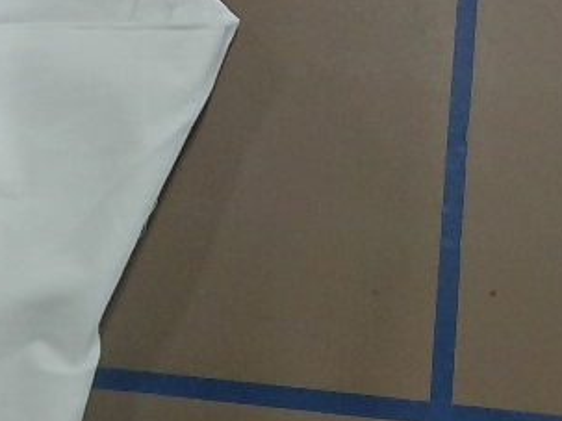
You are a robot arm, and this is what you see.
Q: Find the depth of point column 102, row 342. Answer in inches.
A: roughly 15.9 inches
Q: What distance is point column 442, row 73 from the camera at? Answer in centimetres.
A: roughly 42.1 centimetres
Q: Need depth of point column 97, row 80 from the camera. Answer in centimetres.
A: roughly 42.3 centimetres
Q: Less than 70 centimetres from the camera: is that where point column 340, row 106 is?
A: yes
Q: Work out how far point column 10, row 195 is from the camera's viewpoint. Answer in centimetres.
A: roughly 41.7 centimetres
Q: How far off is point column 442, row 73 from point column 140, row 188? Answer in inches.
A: roughly 6.2 inches
